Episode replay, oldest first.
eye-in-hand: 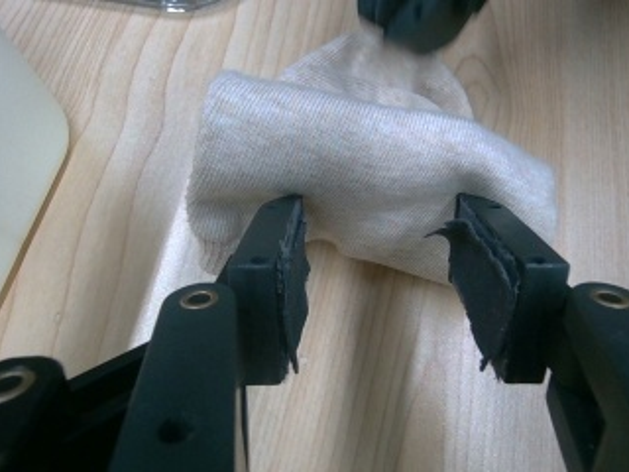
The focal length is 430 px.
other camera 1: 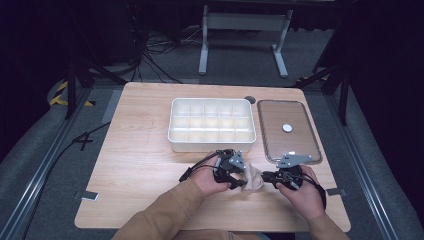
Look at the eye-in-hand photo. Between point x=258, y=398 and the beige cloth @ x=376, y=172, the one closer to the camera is the beige cloth @ x=376, y=172.
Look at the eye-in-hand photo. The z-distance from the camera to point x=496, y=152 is 83 mm.
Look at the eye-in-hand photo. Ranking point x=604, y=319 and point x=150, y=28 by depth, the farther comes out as point x=150, y=28.
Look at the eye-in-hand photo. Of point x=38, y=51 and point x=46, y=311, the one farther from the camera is point x=38, y=51.
